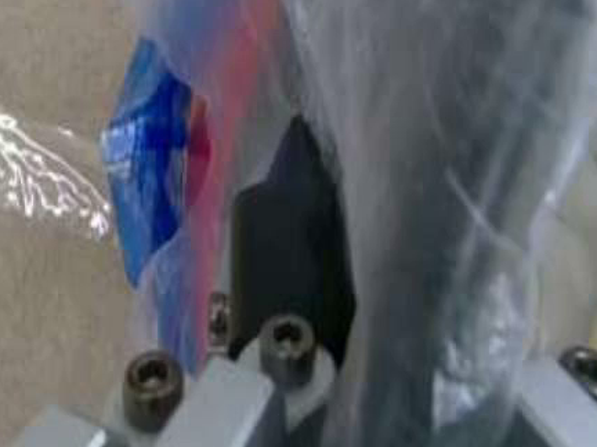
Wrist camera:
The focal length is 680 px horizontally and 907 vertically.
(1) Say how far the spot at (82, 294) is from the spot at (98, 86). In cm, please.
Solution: 9 cm
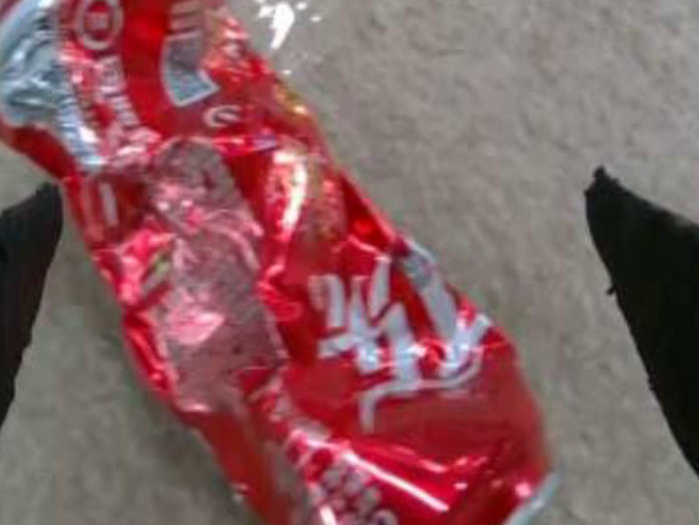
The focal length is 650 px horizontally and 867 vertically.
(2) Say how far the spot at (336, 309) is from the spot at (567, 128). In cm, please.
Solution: 10 cm
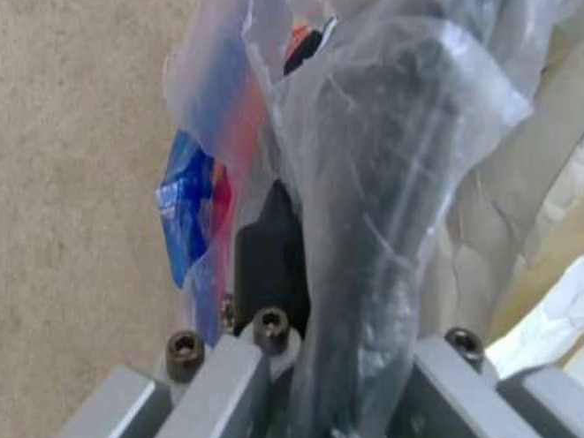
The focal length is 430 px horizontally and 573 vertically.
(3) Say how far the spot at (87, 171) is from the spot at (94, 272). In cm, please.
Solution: 7 cm
